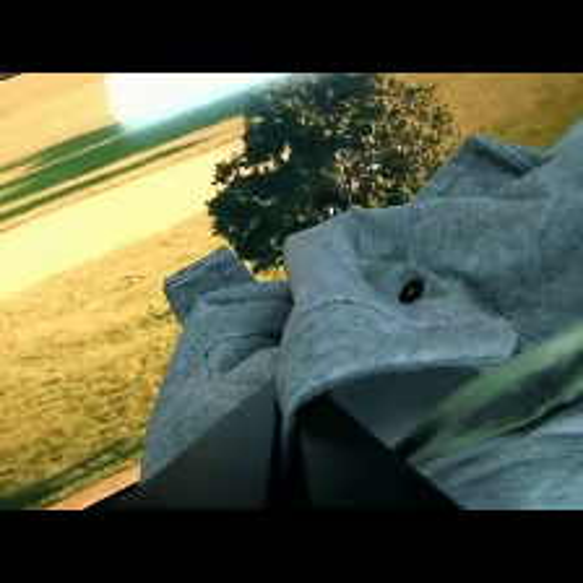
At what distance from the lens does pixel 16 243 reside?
18.38 inches

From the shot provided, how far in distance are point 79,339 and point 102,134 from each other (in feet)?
0.531

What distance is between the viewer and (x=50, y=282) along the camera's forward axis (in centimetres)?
46.1

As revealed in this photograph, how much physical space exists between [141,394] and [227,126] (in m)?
0.220

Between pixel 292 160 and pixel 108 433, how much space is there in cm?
24.7

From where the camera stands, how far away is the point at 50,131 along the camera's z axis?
479 millimetres

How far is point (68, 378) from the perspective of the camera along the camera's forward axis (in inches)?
17.07

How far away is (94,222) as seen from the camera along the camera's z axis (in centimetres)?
47.4

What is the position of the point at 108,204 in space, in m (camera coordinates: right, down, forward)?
(-0.125, -0.074, 0.477)

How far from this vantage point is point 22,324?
1.469 feet

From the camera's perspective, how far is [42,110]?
0.479 m

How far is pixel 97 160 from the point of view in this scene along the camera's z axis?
48.1 cm

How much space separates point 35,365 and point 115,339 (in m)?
0.058

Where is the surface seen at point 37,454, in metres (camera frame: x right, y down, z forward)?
(-0.155, 0.101, 0.414)

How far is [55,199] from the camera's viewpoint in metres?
0.475

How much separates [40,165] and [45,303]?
0.354 feet

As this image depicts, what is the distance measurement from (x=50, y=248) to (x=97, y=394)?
120 millimetres

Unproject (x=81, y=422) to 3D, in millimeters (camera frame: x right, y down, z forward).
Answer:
(-128, 82, 422)
